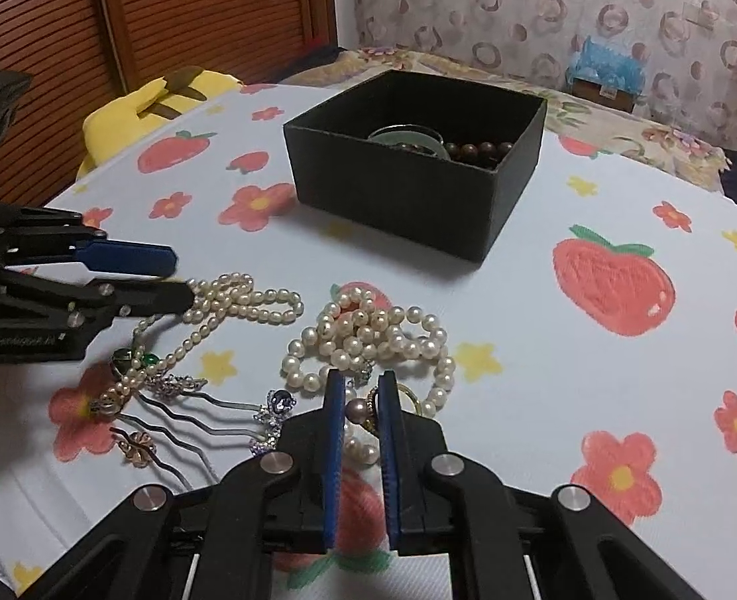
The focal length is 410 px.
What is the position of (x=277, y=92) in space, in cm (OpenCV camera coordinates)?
(-10.7, -24.4, 43.0)

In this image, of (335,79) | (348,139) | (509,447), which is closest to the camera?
(509,447)

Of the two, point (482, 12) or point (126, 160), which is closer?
point (126, 160)

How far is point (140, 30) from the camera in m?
0.690

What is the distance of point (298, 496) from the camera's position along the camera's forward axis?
72 millimetres

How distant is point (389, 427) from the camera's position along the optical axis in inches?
3.71

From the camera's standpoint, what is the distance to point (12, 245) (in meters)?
0.148

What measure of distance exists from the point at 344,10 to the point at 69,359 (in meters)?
2.455

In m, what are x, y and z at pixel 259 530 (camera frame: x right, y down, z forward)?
(-0.018, 0.039, 0.060)

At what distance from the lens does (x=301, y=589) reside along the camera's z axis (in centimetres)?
11.4

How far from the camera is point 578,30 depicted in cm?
145.6

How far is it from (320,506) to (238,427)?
0.099 m

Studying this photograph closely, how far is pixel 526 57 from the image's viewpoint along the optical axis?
168.9cm

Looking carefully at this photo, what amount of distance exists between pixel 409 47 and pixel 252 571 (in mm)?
2415

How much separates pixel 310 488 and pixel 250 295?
146 mm

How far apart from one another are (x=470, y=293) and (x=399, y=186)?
66mm

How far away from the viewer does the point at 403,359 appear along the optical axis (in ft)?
0.579

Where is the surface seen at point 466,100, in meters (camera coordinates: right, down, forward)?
(0.073, -0.146, 0.270)

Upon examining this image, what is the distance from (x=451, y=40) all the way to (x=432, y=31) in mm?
117

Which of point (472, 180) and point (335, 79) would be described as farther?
point (335, 79)

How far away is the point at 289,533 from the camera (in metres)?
0.064

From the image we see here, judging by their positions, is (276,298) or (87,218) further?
(87,218)

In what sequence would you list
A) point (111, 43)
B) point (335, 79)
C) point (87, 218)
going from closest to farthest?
point (87, 218) → point (111, 43) → point (335, 79)
